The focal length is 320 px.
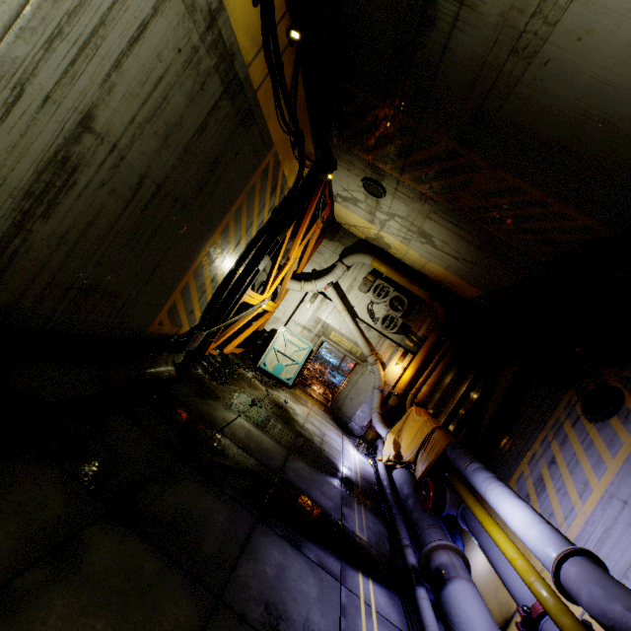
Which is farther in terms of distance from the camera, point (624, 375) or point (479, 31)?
point (624, 375)

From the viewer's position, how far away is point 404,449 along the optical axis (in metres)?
10.2

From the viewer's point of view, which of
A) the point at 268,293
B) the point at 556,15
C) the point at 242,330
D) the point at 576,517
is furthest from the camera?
the point at 242,330

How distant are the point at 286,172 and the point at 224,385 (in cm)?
589

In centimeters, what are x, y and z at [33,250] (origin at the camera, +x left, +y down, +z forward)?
(300, -68, 335)

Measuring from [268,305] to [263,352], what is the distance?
225 cm

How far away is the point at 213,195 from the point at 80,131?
2.45 m

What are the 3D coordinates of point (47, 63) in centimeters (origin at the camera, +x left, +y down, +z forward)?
(219, -206, 258)

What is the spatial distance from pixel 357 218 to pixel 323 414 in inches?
312

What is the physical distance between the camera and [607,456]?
549 centimetres

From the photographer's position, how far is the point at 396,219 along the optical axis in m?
10.2

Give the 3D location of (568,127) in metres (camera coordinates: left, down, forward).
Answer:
(-3.52, -2.61, 4.39)

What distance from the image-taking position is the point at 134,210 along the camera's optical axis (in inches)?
165

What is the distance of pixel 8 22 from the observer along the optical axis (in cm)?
226

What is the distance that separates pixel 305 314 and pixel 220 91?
9830mm

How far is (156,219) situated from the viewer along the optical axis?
4613 mm

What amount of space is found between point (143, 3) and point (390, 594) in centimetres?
816

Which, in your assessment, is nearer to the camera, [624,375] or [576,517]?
[576,517]

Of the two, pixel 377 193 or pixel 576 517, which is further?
pixel 377 193

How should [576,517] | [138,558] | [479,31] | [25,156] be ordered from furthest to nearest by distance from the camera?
[576,517]
[479,31]
[138,558]
[25,156]

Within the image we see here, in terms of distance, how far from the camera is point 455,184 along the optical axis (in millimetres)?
6918

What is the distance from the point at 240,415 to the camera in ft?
25.5

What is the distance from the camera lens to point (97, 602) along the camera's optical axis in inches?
103
